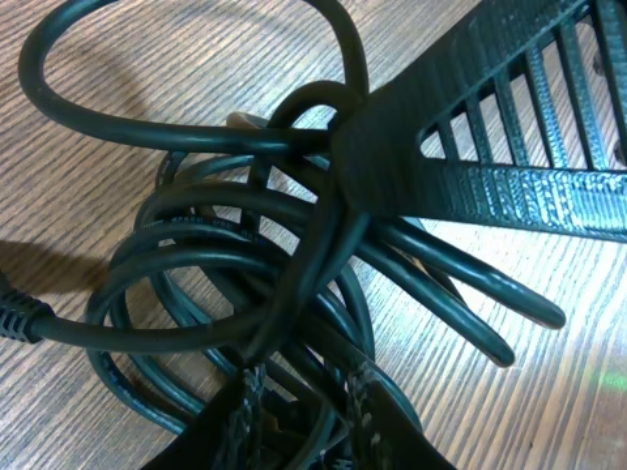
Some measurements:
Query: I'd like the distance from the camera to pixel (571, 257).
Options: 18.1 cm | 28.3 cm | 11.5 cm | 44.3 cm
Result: 28.3 cm
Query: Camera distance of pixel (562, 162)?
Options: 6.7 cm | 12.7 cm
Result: 6.7 cm
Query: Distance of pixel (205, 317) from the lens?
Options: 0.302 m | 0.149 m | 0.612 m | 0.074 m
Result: 0.149 m
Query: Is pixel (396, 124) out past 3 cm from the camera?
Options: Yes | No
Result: Yes
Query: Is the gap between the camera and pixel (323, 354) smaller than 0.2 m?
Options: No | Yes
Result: Yes
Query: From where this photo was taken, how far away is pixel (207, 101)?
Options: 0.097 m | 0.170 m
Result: 0.170 m
